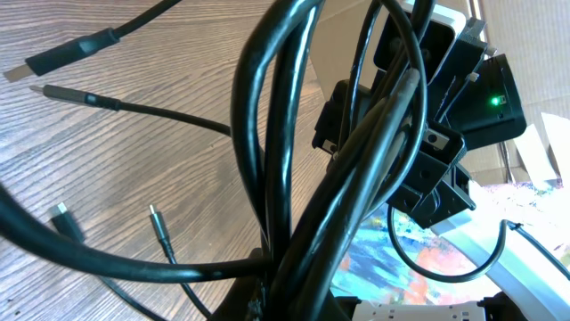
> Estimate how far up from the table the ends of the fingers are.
~33.1 centimeters
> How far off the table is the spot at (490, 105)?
~40.2 centimeters
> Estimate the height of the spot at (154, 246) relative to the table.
~0.0 centimeters
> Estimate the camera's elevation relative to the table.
~39.0 centimeters
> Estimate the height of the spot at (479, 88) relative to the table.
~39.7 centimeters
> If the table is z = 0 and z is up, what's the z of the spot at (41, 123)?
~0.0 centimeters
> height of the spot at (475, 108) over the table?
~39.1 centimeters
